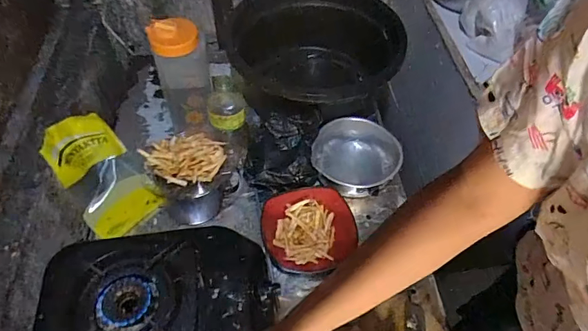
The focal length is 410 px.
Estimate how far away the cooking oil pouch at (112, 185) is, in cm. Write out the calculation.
Edges: (60, 120), (135, 226)
Real size ≈ 26.9 cm
Size in pixels = √((135 - 60)² + (226 - 120)²) = 130 px
Distance from the camera = focal length · real size / size in pixels = 410 · 26.9 / 130 = 84.8 cm
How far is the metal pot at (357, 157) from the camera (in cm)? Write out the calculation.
Edges: (311, 157), (403, 157)
Real size ≈ 21.0 cm
Size in pixels = 403 - 311 = 92 px
Distance from the camera = focal length · real size / size in pixels = 410 · 21.0 / 92 = 93.6 cm
